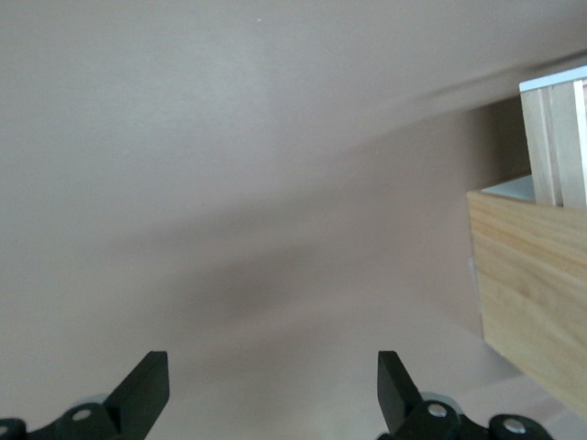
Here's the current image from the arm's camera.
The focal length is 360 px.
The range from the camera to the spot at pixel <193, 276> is 47 cm.
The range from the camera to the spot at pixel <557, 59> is 49 cm.
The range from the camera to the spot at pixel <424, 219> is 51 cm.
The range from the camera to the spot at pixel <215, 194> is 45 cm.
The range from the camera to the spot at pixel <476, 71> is 47 cm.
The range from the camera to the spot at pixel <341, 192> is 48 cm.
